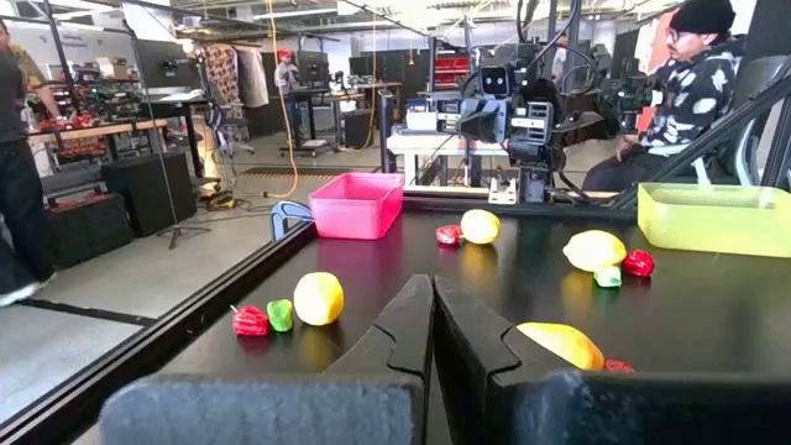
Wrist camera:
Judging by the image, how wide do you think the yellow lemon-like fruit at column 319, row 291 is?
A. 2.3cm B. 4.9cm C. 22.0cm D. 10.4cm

B.

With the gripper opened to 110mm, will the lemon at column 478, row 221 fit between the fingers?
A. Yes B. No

A.

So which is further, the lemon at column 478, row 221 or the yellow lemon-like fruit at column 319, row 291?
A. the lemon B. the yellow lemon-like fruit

A.

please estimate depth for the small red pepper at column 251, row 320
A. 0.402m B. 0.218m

A.

